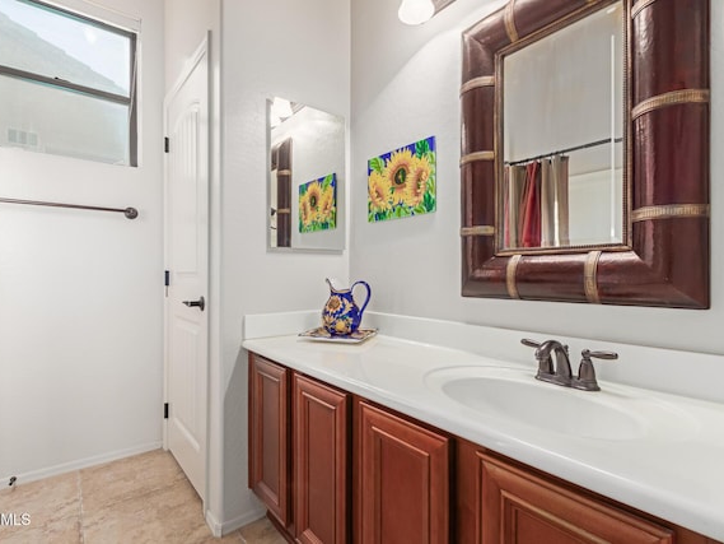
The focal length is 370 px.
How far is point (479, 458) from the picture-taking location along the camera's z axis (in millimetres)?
761

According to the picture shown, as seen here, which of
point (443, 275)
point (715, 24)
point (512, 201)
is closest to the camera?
point (715, 24)

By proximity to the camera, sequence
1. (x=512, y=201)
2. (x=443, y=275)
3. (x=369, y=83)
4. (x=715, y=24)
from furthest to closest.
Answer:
(x=369, y=83), (x=443, y=275), (x=512, y=201), (x=715, y=24)

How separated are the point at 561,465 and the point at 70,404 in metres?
2.45

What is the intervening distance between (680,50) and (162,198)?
2443 millimetres

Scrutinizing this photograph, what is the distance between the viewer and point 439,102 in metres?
1.52

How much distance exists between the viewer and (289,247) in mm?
1766

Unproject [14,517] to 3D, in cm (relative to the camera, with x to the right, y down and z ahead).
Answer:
(-156, 110, 162)

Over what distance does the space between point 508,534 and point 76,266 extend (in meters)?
2.35

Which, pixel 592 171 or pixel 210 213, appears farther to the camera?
pixel 210 213

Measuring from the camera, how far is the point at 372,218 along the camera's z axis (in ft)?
5.95

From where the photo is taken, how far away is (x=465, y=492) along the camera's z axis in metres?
0.80

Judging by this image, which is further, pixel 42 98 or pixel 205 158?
pixel 42 98

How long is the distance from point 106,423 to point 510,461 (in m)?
2.34

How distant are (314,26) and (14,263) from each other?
6.41 ft

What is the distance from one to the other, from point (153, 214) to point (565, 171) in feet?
7.26

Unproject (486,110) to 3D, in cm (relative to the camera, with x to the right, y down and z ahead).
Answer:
(43, -57, 133)

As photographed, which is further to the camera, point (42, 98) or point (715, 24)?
point (42, 98)

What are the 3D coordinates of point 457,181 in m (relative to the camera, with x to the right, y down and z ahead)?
(0.37, -0.35, 1.46)

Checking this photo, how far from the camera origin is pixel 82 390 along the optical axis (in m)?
2.06

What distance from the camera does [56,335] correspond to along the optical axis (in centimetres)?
198

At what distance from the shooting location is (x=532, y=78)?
48.8 inches

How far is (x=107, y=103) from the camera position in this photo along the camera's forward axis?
86.7 inches
